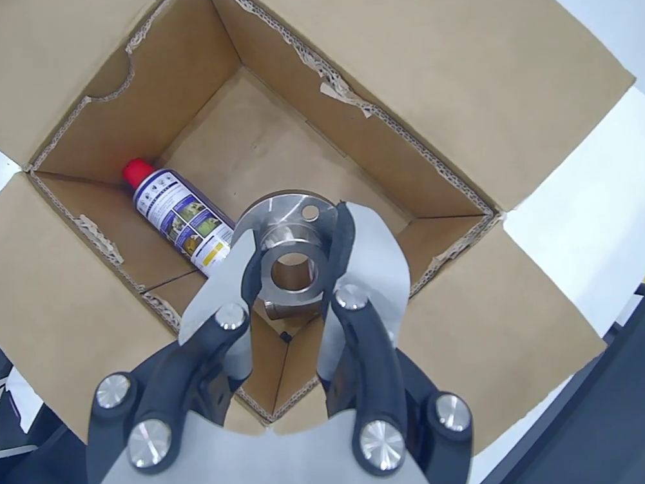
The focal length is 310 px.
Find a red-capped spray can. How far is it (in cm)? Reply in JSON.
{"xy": [180, 214], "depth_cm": 33.5}
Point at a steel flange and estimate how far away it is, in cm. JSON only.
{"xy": [281, 218], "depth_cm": 13.5}
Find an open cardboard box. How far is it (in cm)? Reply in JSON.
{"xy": [424, 116], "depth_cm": 21.0}
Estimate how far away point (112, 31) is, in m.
0.241
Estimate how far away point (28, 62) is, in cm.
24.7
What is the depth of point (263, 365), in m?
0.296
